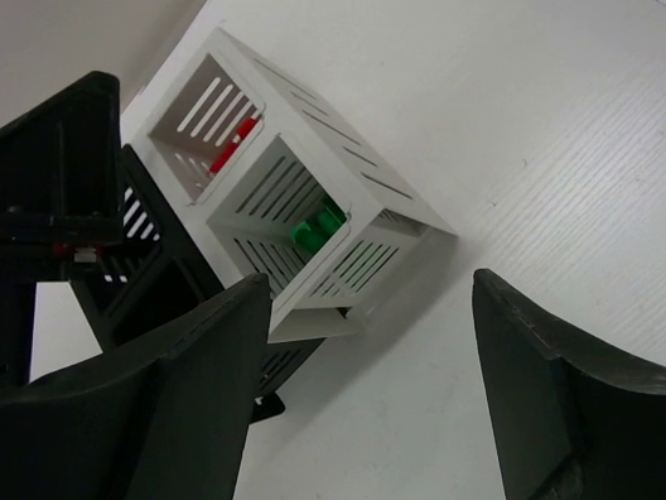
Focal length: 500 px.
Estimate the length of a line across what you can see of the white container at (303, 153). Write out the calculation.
True size ≈ 21.7 cm
Opposite edges: (170, 88), (376, 299)
Apparent size = √((376 - 170)² + (299 - 88)²) = 295 px
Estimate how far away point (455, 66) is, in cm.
39.8
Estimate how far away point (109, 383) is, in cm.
7.0
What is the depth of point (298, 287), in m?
0.275
